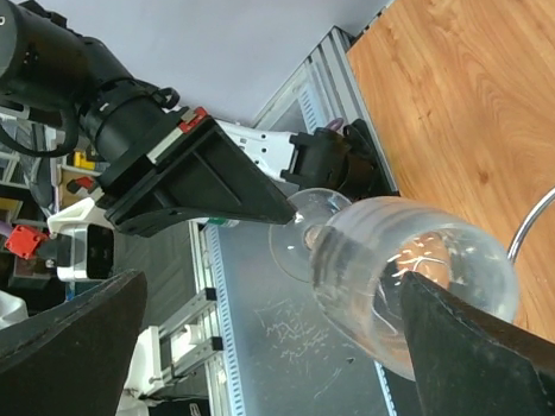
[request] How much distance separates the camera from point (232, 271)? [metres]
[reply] 0.965 metres.
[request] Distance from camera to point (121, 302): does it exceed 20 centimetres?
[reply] No
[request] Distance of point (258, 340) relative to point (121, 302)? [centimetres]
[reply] I'd say 74.9 centimetres.
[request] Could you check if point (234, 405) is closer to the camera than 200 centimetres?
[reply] Yes
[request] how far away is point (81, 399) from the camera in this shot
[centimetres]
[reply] Depth: 10.4 centimetres.
